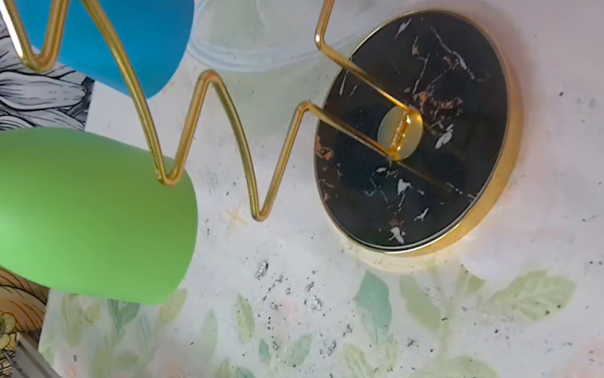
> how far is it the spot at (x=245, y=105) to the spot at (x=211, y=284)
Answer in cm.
Roughly 16.0cm.
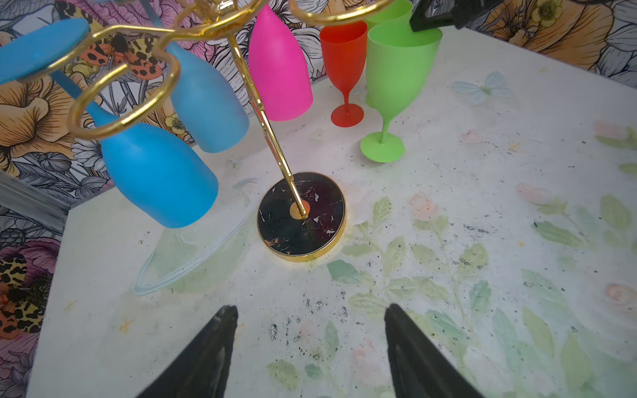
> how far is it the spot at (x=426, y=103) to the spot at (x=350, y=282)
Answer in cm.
Roughly 39.4cm.
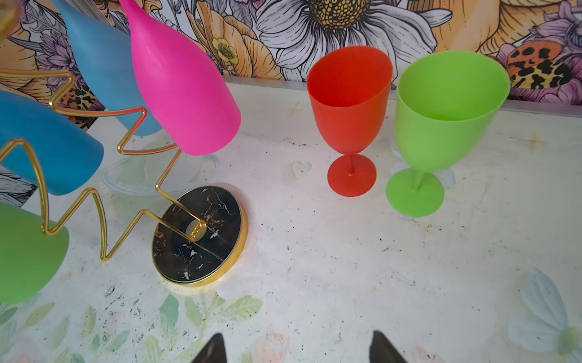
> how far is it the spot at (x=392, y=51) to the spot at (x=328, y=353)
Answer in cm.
Roughly 44.3cm.
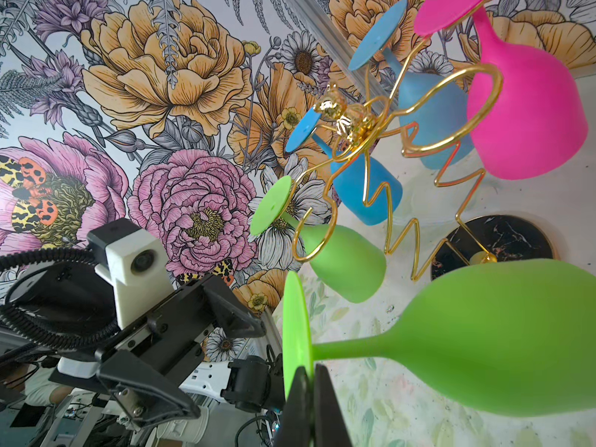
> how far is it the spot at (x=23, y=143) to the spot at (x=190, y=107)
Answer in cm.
Roughly 33.9cm.
